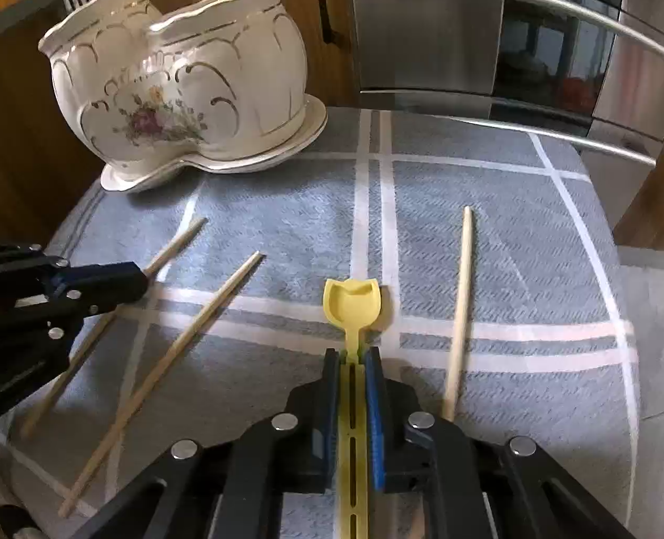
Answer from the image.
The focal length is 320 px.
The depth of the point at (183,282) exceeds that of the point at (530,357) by 48 mm.
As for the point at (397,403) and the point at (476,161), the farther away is the point at (476,161).
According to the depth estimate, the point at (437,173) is 187 mm from the camera.
